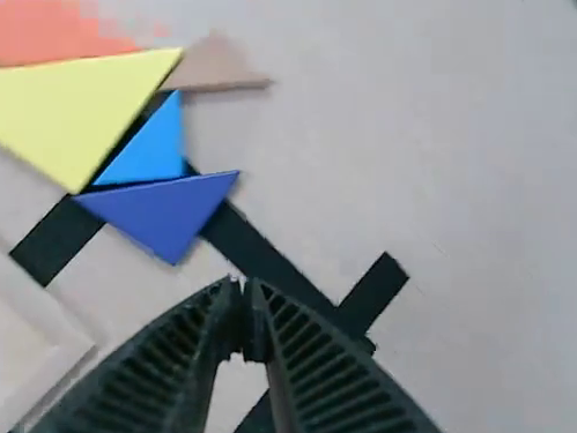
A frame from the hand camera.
Q1. What's farther from the viewpoint: pixel (441,76) or the dark blue triangle at pixel (162,210)?
A1. pixel (441,76)

Q2. So is the yellow triangle at pixel (53,106) further from the camera than 30 cm, would you say? Return a boolean.
A2. false

Q3. In three-dimensional space, how far apart are the dark blue triangle at pixel (162,210) and the yellow triangle at pixel (53,106), in centimetres? Roughly is fine. Just the number.
A3. 6

Q4. What's the depth of pixel (423,171) in this frame, in centimetres? Roughly is fine. Just the number.
A4. 25

Q5. What's the depth to pixel (76,185), in centimetres? Roughly is fine. Just the number.
A5. 20

Q6. distance camera pixel (398,224)
Give it in centimetres. Roughly is fine. Just the number.
A6. 24

Q7. Depth to pixel (344,73), please. Give it in centimetres. Roughly is fine. Just the number.
A7. 23

Q8. So how far away from us is pixel (256,211) in this picture, in centimetres? Roughly is fine. Just the number.
A8. 23

